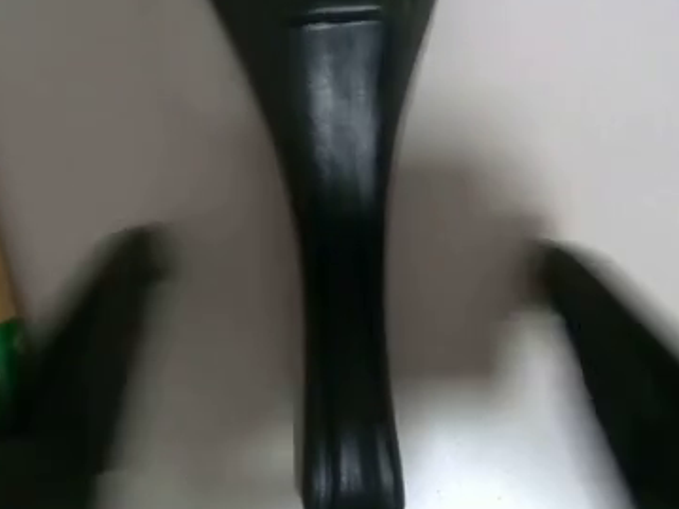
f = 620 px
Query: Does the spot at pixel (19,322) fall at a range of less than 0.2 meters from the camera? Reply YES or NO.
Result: YES
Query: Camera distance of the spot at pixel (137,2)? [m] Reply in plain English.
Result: The camera is separated from the spot at pixel (137,2) by 0.134 meters.
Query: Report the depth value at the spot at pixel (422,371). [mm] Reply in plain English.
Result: The camera sees the spot at pixel (422,371) at a depth of 149 millimeters.
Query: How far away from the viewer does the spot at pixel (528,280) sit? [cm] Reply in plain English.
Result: The z-distance from the camera to the spot at pixel (528,280) is 14.7 centimeters.
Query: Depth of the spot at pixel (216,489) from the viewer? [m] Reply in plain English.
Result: In camera coordinates, the spot at pixel (216,489) has a depth of 0.153 meters.
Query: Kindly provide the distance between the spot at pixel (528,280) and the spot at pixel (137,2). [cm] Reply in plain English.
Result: The segment joining the spot at pixel (528,280) and the spot at pixel (137,2) has a length of 10.8 centimeters.
